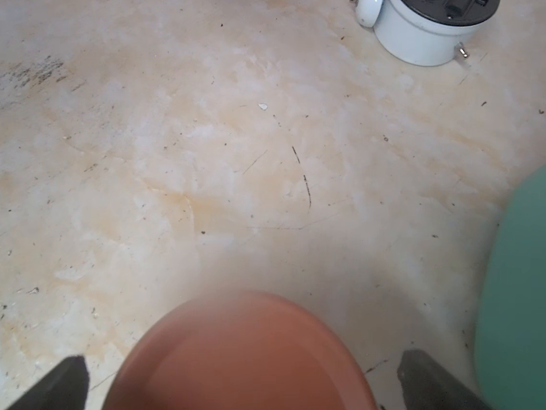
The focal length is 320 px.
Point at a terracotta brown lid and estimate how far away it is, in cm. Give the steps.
Position in the image: (239, 404)
Endpoints: (108, 392), (370, 392)
Span in pixels = 370 - 108 = 262 px
Physical span ~ 7.2 cm
Depth = focal length * physical span / span in pixels = 320 * 7.2 / 262 = 8.8 cm
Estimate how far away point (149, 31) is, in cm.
28.6
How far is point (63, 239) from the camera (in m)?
0.217
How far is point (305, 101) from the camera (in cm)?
26.7
